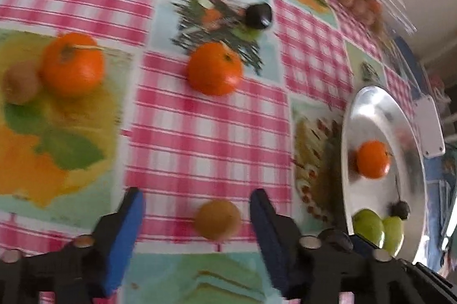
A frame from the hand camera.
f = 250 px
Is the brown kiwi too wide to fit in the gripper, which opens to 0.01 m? Yes
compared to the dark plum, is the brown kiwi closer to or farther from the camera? Closer
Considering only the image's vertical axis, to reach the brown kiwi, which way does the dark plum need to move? Down
